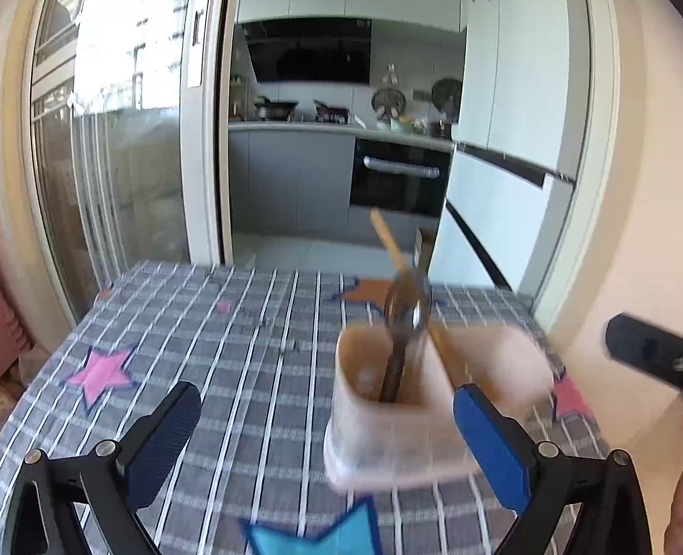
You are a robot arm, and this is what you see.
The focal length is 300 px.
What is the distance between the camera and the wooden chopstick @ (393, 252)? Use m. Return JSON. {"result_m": 0.208}
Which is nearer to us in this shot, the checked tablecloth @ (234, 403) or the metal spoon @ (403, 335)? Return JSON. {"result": "metal spoon"}
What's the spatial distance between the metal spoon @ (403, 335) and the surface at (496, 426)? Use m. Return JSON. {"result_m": 0.126}
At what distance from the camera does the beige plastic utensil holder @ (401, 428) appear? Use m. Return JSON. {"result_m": 0.154}
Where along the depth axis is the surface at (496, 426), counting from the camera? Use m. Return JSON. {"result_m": 0.074}
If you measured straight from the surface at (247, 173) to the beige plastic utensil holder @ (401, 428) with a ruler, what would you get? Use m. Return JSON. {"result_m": 1.988}
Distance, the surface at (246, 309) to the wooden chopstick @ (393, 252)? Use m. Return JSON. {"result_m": 0.282}
